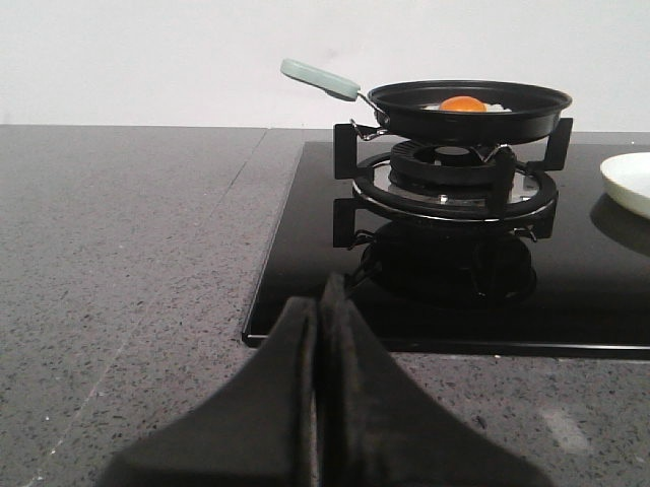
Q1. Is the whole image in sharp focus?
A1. No, the gripper in the foreground is blurry while the stove area is fairly clear.

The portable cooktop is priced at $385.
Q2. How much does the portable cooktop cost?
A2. The portable cooktop costs $385.

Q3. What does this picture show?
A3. A black pan with a pale green handle and an orange and white item inside sits on a black gas stove set in a speckled grey countertop, with part of a white dish at the right and dark gripper fingers in the foreground.

Q4. What distance separates the fried egg at x=464, y=103 from the camera? (Unit: m) Round it. Return JSON.
A4. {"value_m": 0.43}

